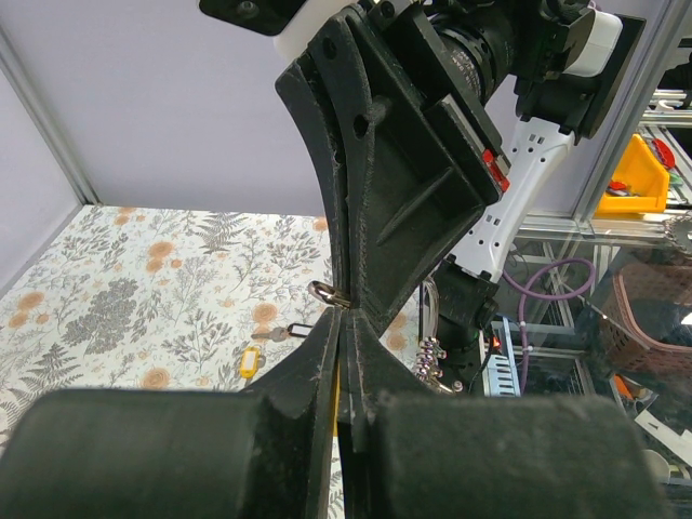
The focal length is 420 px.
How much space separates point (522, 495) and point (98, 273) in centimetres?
84.4

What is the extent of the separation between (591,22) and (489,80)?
0.373 ft

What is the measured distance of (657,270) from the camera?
2.449ft

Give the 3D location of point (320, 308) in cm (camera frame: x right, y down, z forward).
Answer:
(-4.4, 6.9, 66.9)

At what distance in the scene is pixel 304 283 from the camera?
708 millimetres

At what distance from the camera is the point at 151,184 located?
88.8cm

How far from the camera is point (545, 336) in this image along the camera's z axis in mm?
702

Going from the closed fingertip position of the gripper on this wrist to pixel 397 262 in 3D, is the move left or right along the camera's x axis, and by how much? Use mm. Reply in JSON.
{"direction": "right", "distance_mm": 23}

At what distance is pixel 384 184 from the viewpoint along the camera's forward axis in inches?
6.77

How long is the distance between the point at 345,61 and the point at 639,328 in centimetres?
70.4

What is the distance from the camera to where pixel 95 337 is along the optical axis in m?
0.643

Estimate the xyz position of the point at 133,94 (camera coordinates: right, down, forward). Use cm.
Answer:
(-38.7, -30.7, 74.9)

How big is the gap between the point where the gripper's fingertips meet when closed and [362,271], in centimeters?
2.0

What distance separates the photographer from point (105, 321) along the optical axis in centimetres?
66.5

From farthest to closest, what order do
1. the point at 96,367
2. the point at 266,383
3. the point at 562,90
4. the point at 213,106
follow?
the point at 213,106 > the point at 96,367 > the point at 562,90 > the point at 266,383

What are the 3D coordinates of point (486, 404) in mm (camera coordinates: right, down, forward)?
(11, 11, 33)

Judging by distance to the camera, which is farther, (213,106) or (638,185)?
(638,185)

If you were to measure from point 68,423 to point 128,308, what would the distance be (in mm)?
735

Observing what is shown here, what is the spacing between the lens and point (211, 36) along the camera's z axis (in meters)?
0.667

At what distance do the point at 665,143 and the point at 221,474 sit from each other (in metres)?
1.245

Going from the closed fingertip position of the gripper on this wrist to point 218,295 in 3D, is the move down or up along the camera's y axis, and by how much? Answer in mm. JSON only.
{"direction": "down", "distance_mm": 32}

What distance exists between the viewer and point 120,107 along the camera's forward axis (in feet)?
2.530

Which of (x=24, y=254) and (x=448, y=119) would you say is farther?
(x=24, y=254)

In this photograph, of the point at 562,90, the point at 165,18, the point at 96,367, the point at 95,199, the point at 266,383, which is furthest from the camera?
the point at 95,199

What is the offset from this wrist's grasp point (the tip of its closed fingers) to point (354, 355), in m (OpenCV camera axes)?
(0.005, 0.002, -0.052)

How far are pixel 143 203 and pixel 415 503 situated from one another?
1.023 m

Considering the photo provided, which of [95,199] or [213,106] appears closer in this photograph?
[213,106]
